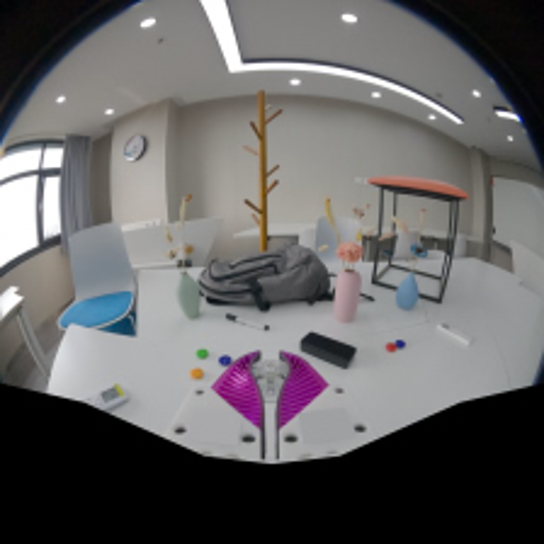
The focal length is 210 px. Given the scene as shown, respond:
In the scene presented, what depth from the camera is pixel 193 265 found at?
162.0 cm

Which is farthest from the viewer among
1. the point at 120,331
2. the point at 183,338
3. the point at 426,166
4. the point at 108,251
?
the point at 426,166

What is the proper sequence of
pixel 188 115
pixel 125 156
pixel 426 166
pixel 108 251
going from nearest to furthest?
1. pixel 108 251
2. pixel 125 156
3. pixel 188 115
4. pixel 426 166

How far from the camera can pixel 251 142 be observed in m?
2.294

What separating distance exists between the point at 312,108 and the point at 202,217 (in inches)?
82.78

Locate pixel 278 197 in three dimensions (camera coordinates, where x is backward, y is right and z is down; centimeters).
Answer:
(-258.9, 7.2, -93.0)

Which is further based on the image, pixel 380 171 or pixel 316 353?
pixel 380 171

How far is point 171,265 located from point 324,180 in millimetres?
2081

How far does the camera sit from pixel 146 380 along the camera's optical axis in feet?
1.221

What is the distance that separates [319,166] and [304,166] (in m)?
0.190

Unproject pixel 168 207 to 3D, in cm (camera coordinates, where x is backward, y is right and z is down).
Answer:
(-225.5, -124.1, -76.3)

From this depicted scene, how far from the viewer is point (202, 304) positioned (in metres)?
0.743

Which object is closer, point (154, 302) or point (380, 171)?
point (154, 302)

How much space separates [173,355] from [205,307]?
270mm

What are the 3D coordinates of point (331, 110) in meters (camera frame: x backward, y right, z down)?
(-2.163, 0.798, -2.171)

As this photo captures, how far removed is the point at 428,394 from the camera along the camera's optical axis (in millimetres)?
292

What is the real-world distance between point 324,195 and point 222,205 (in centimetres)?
131.7

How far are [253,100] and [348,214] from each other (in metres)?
2.016

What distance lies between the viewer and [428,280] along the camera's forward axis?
87.7 centimetres

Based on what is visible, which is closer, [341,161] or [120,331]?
[120,331]

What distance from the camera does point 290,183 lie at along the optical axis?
2525mm

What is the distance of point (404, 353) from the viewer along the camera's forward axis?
441 millimetres

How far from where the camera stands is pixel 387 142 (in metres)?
2.278
